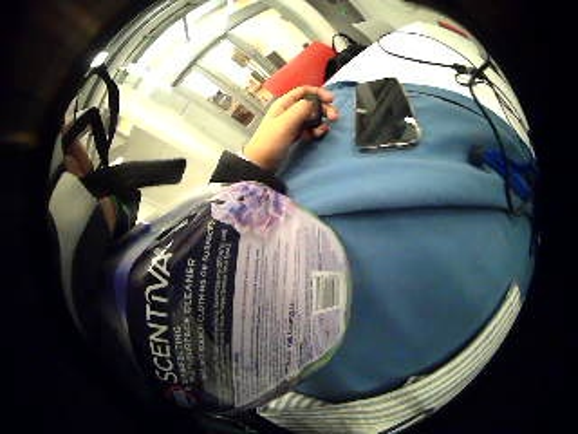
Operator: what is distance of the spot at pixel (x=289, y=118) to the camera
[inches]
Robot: I'd estimate 7.4 inches.
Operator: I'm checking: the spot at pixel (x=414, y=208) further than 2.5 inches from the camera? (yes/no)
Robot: Yes
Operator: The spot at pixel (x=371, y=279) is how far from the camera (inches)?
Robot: Estimated at 3.6 inches.
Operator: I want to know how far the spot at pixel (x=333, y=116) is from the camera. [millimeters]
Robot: Looks like 202 millimeters.
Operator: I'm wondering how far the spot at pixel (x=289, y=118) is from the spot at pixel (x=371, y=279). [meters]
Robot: Looks like 0.229 meters.
